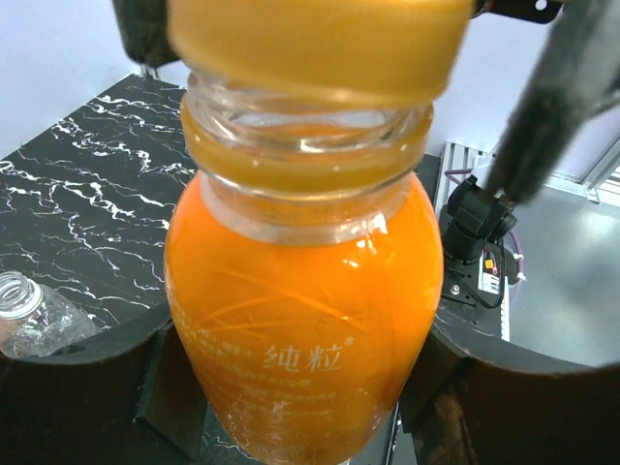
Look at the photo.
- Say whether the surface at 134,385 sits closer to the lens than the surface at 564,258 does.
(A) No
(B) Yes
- B
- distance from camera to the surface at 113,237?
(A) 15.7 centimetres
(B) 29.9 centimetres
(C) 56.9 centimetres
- C
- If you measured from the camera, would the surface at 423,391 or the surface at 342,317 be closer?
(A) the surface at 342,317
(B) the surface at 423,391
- A
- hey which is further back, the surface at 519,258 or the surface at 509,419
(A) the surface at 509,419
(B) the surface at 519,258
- B
